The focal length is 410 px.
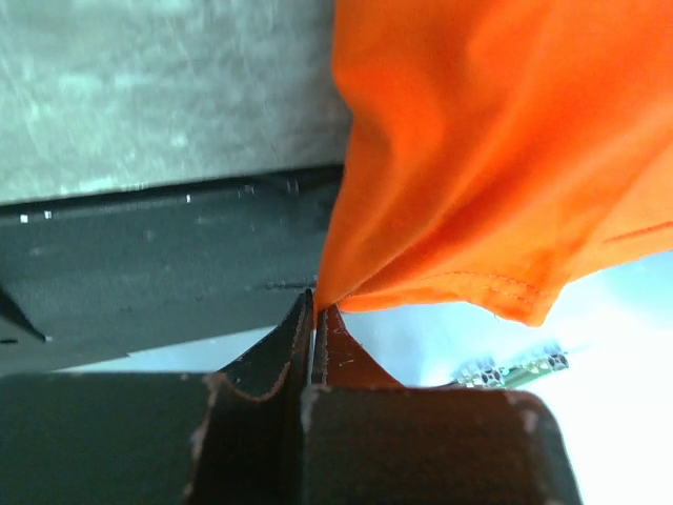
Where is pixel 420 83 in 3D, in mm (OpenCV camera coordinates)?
(21, -43, 102)

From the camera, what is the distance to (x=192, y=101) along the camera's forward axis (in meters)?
0.101

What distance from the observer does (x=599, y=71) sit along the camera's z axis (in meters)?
0.108

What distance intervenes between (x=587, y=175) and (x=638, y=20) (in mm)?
45

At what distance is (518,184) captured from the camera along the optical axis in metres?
0.127

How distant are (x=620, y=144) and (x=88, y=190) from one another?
15.8 cm

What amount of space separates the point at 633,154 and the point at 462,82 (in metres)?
0.068

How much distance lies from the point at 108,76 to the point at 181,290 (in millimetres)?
106

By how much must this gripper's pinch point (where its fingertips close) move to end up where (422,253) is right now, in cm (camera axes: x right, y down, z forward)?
(3.6, -1.8, -0.6)

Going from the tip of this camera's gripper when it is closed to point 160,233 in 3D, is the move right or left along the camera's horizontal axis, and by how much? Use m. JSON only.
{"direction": "left", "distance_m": 0.055}

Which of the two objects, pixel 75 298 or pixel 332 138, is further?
pixel 75 298

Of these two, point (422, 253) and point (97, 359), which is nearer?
point (422, 253)

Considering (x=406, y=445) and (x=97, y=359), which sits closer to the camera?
(x=406, y=445)

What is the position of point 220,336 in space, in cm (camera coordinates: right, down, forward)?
(-6.5, 4.6, 23.4)

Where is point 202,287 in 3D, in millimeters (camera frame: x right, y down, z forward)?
(-58, 14, 180)

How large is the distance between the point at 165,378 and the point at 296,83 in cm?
8.8

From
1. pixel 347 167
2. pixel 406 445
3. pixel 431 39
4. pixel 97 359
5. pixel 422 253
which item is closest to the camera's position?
pixel 406 445

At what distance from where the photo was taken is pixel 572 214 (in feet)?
0.491

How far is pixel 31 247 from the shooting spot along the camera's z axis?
0.438 feet

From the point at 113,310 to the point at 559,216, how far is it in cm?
18.7

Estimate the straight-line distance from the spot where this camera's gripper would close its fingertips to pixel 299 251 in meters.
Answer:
0.031

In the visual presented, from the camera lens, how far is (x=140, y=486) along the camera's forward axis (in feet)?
0.094

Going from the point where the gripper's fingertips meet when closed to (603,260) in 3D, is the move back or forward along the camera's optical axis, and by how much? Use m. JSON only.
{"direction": "forward", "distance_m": 0.031}

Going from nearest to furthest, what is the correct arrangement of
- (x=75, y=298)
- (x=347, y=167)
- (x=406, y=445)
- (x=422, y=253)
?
(x=406, y=445) < (x=347, y=167) < (x=422, y=253) < (x=75, y=298)

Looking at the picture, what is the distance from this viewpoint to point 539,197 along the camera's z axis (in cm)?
13.1

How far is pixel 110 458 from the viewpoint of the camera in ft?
0.098

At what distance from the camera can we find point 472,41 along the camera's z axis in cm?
9.4
